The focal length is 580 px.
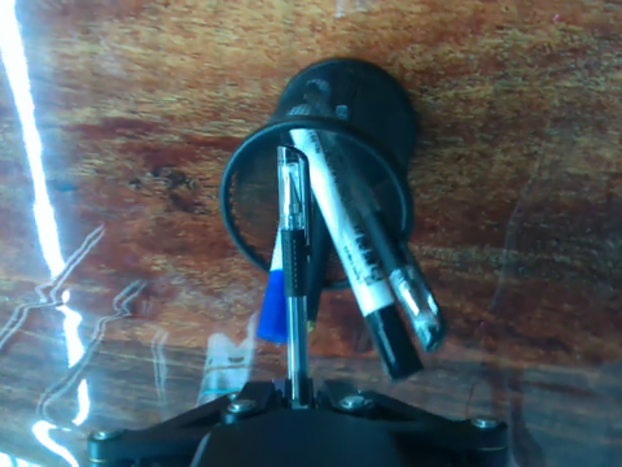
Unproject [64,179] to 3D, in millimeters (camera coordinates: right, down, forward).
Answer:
(-173, -38, 411)

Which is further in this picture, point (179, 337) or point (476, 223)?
point (179, 337)

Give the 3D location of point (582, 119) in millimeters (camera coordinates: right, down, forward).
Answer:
(146, -61, 317)

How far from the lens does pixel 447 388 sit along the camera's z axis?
44.5 cm

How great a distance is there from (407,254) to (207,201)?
0.18m

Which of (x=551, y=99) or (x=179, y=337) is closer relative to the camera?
(x=551, y=99)

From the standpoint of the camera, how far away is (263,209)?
15.32 inches

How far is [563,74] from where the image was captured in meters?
0.31

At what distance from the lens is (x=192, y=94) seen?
356 millimetres

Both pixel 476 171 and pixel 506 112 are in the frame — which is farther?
pixel 476 171

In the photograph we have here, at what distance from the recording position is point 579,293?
37.5 centimetres

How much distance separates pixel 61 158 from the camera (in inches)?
15.83

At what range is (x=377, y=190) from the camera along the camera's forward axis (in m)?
0.27

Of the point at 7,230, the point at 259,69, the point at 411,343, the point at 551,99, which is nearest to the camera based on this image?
the point at 411,343

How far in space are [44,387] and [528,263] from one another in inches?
17.49

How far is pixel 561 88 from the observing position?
0.31 m

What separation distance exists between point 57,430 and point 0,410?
0.06 metres

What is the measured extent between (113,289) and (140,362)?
0.259 feet

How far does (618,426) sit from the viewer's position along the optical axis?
0.43 meters

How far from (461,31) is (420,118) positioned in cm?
5.2

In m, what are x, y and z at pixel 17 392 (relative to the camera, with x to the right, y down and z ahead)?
(-0.281, 0.152, 0.564)

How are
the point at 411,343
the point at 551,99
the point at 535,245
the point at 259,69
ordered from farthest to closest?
the point at 535,245, the point at 259,69, the point at 551,99, the point at 411,343

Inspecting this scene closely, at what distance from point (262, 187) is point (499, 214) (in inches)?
5.87
